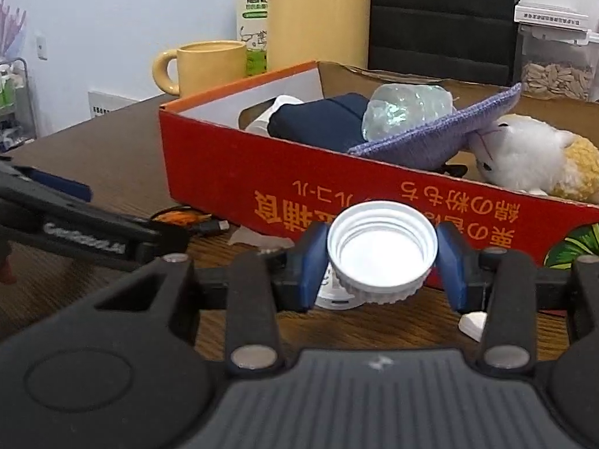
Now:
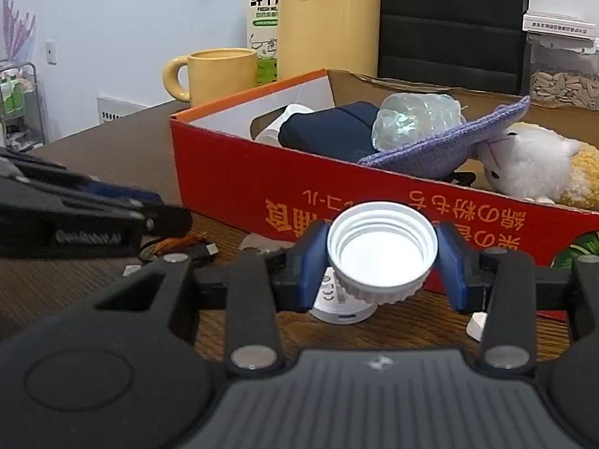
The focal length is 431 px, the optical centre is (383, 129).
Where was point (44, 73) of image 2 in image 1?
[35, 68]
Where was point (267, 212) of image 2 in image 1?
[257, 204]
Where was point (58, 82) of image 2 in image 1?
[49, 77]
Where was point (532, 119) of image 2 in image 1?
[524, 111]
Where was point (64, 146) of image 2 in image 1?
[55, 141]
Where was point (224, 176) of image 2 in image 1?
[212, 169]
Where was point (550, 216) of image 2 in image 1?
[544, 208]
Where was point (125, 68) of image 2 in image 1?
[116, 62]
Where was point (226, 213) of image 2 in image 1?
[215, 207]
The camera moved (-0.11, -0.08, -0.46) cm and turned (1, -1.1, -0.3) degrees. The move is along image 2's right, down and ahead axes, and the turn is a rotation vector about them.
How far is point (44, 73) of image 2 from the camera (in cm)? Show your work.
Same point in image 1: (35, 68)
Lens distortion: too large to triangulate
Depth by eye ~ 133.6 cm
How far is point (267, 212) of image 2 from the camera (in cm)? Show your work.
Same point in image 1: (257, 204)
Lens distortion: small
With the camera's turn undone = (257, 204) rotated by (-1, 1.1, 0.3) degrees = (265, 211)
Disparity in x = 265 - 267 = -2 px, too small to triangulate
Depth by eye ~ 26.1 cm
